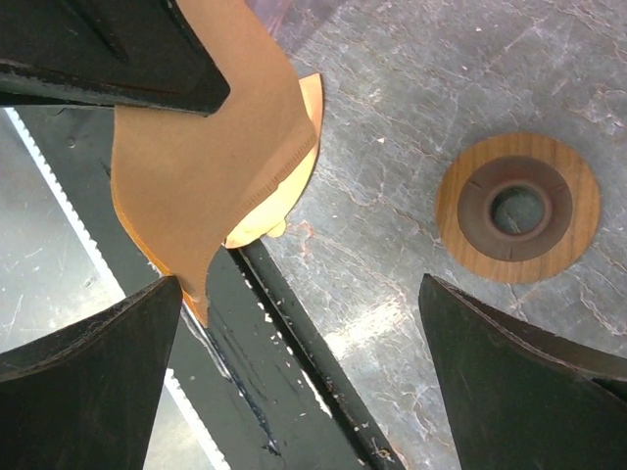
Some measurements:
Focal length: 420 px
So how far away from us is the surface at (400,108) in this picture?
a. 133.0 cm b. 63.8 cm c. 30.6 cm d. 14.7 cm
c
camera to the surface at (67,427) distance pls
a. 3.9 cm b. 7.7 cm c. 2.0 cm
b
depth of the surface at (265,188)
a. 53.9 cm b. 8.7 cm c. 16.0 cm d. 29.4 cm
c
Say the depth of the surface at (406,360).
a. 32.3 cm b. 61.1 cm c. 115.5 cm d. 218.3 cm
a
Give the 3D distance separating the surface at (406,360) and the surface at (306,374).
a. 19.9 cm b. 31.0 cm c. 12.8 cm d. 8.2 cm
d
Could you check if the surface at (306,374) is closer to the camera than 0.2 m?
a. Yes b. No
b
